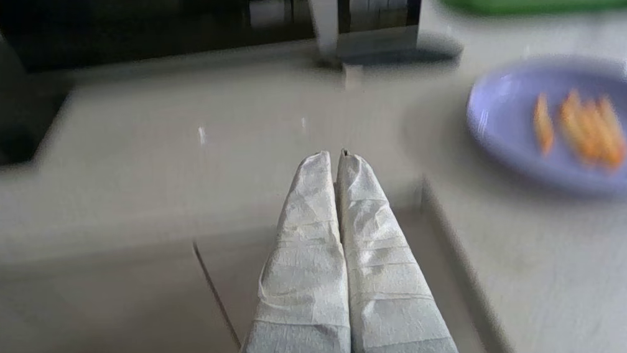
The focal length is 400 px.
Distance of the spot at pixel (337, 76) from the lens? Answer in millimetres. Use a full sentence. Relative to the camera, the spot at pixel (337, 76) sits at a depth of 487 mm.
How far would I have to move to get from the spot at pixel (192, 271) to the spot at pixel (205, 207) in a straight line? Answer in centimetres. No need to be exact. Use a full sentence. Taking depth into account, the spot at pixel (192, 271) and the spot at pixel (205, 207) are 6 cm apart.
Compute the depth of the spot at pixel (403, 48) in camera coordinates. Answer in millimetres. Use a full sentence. From the viewpoint of this photo, the spot at pixel (403, 48) is 502 mm away.
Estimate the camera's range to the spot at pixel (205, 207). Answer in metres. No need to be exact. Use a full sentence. The z-distance from the camera to the spot at pixel (205, 207) is 0.35 m.
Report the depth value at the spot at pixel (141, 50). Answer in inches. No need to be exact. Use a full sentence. The spot at pixel (141, 50) lies at roughly 18 in from the camera.
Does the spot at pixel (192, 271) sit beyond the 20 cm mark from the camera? Yep.
